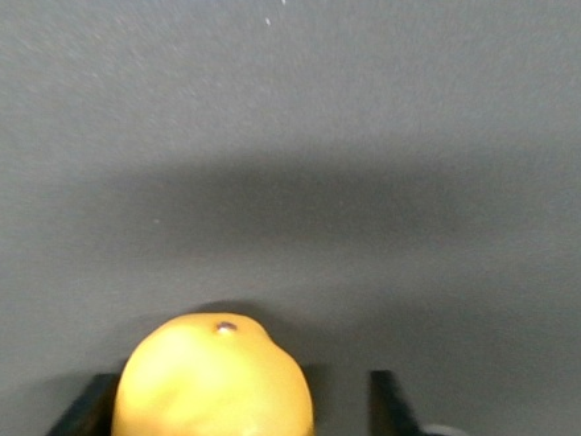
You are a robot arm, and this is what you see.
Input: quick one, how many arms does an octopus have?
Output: An octopus has eight arms.
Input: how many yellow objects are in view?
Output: There is one yellow object.
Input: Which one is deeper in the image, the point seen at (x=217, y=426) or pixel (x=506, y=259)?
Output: pixel (x=506, y=259)
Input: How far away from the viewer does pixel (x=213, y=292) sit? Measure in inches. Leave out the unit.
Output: 6.2
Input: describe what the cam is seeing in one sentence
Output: A yellow, lemon-like fruit sits at the bottom edge of the view on a plain grey surface, with dark gripper parts on either side of it.
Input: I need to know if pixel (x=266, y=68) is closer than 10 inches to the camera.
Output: yes
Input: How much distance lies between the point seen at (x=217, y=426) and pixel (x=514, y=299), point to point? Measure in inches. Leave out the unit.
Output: 4.1
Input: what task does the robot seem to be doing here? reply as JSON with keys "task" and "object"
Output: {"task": "picking up or placing an object", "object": "yellow lemon-like fruit"}
